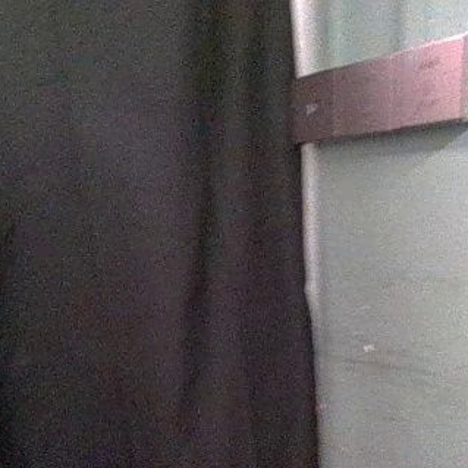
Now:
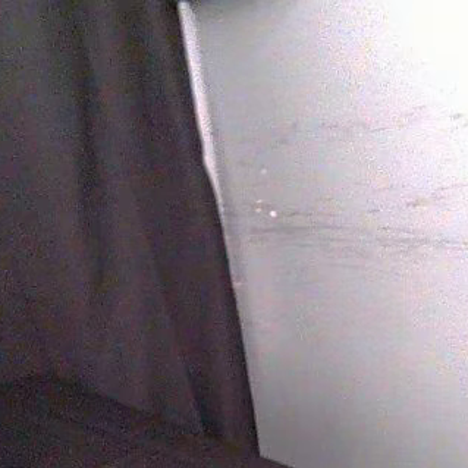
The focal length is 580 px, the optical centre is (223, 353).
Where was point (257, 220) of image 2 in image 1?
[351, 351]
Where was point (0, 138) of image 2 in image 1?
[123, 251]
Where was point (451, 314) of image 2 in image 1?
out of view
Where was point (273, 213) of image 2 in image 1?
[369, 347]
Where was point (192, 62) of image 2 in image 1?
[309, 198]
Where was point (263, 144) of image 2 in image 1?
[367, 283]
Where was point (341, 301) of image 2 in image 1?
[427, 445]
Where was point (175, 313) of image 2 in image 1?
[257, 426]
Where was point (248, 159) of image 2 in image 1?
[351, 293]
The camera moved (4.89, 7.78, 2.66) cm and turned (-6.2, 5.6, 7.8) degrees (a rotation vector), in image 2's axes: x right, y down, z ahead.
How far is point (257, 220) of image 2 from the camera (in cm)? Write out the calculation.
Same point in image 1: (351, 351)
Lens distortion: small
Corrected for the turn = (351, 351) rotated by (6.2, -5.6, -7.8) degrees = (288, 275)
Disparity in y = 275 - 220 = 55 px
Pixels from centre = 275 - 353 = -78 px
Depth = (focal length · move down - pixels from centre · move ahead) / disparity = (580 · 7.78 - (-78) · 2.66) / 55 = (4512.4 - (-207.48)) / 55 = 4719.88 / 55 = 85.8 cm
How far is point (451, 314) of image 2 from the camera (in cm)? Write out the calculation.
Same point in image 1: out of view, so can't triangulate
Depth by eye ≈ 71.0 cm
